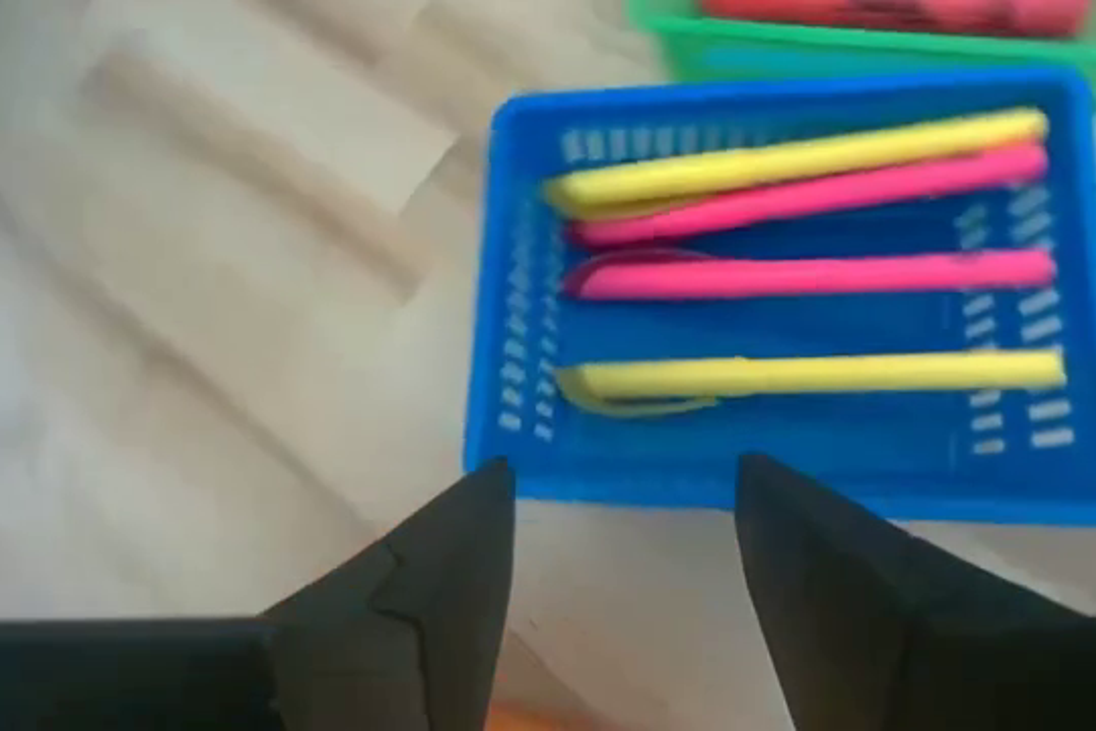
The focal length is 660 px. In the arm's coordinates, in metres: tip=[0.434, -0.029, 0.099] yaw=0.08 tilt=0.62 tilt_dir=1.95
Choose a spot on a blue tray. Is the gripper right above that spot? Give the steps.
Blue tray: pixel (857, 443)
Spot straight below the gripper: (659, 494)
Error right in the image ~ 0.058 m
Error up in the image ~ 0.017 m
Image right, in the arm's axes = (cos(yaw), sin(yaw)) = (cos(0.08), sin(0.08)) = (0.997, 0.080)
Image up, in the arm's axes = (-sin(yaw), cos(yaw)) = (-0.080, 0.997)
Move = error right * image right + error up * image up = 0.058 * (0.997, 0.080) + 0.017 * (-0.080, 0.997) = (0.056, 0.022) m
Goal = tip + move = (0.434, -0.029) + (0.056, 0.022) = (0.490, -0.007) m
Length of the move = sqrt(0.056**2 + 0.022**2) = 0.060 m
Lined up (within 0.02 m)? 0.060 >= 0.02, so no
